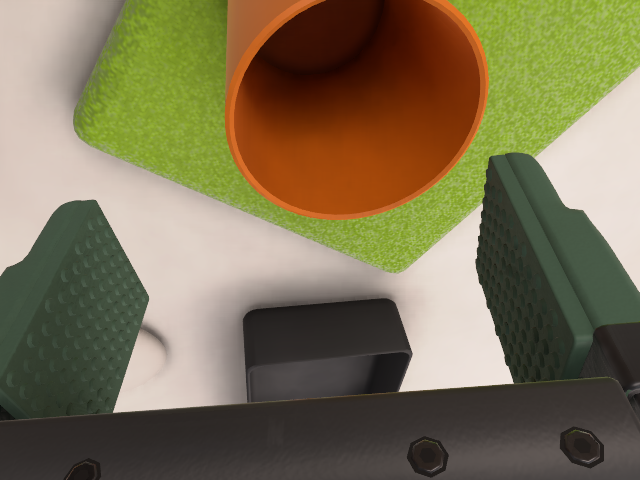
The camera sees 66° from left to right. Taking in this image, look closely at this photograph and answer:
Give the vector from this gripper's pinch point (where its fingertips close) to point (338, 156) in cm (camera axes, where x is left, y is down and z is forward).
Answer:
(-1.2, -2.8, 4.2)

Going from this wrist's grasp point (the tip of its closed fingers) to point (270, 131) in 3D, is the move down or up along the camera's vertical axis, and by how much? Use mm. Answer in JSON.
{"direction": "up", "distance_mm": 35}

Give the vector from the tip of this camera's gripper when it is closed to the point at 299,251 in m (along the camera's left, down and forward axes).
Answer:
(0.008, 0.009, 0.205)

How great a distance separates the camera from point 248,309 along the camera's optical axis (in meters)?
0.371

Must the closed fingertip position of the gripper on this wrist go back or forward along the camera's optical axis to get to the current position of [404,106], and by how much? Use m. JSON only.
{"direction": "forward", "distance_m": 0.041}

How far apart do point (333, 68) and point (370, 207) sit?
0.083 metres

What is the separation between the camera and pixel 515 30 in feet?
0.724

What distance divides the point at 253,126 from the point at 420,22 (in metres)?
0.064

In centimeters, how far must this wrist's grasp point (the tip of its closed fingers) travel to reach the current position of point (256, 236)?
19.1

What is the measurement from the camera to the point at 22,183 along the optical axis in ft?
0.865

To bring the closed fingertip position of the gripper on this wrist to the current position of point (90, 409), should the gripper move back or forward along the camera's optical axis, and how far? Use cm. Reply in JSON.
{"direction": "back", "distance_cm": 2.1}

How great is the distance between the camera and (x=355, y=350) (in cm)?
34.9

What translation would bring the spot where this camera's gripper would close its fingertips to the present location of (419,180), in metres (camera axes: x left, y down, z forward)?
(-0.037, -0.017, 0.022)

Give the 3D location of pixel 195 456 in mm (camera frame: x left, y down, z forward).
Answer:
(16, 27, 63)

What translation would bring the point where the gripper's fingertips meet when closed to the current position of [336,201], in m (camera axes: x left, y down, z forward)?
(-0.011, -0.011, 0.027)

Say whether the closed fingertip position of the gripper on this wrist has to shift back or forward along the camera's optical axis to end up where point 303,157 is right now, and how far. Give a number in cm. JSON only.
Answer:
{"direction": "forward", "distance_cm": 3.8}

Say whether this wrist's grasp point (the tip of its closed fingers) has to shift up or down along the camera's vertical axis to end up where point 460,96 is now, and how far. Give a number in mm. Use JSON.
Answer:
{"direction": "up", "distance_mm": 40}

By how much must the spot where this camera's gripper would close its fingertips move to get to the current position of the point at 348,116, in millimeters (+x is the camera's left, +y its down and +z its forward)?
(-17, -45, 56)

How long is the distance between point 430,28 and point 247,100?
0.062m

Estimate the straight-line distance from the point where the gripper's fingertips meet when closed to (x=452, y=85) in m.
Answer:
0.065
